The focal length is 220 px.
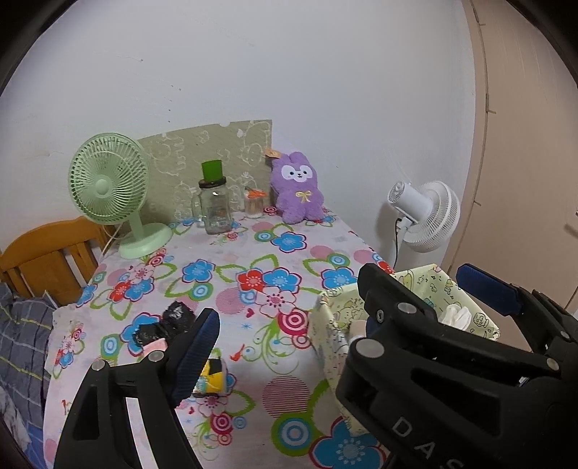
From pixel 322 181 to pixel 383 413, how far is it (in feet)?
2.42

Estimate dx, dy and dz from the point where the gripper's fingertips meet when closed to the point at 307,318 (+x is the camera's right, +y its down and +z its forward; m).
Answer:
(0.025, 0.067, 0.201)

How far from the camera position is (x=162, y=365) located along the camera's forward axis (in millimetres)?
67

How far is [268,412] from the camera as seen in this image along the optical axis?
0.21 m

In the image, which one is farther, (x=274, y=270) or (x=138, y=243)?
(x=138, y=243)

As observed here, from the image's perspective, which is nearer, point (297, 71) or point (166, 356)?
point (166, 356)

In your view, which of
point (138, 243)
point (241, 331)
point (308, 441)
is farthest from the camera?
point (138, 243)

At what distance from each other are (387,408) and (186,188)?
2.272 ft

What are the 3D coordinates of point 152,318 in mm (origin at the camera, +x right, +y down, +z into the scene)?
(-241, 114, 318)

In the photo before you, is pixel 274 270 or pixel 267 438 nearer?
pixel 267 438

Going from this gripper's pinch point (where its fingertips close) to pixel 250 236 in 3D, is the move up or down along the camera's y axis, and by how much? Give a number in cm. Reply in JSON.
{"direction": "up", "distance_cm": 7.3}

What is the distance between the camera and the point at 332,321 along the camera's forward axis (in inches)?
8.08

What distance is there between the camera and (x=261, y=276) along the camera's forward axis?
416 mm

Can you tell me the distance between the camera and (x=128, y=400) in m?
0.19

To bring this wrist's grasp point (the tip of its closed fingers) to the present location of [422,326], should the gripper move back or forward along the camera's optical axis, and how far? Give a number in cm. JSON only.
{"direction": "back", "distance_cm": 6.9}

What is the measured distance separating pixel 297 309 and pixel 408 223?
23.62 inches

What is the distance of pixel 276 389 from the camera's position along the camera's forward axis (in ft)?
0.77

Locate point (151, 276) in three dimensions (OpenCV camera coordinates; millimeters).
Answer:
(-303, 52, 412)

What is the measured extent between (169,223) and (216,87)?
0.44m

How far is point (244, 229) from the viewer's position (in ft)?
1.88

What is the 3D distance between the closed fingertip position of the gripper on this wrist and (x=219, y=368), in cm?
17.1

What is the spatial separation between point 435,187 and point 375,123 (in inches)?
12.72

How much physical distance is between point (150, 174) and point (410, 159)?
95.5 cm

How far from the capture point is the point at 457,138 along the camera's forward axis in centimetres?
76.7

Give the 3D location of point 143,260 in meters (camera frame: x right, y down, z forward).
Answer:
(-0.361, 0.020, 0.459)

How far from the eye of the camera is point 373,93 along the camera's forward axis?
591 millimetres

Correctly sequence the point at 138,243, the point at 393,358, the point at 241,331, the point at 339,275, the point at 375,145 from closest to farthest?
the point at 393,358
the point at 241,331
the point at 339,275
the point at 138,243
the point at 375,145
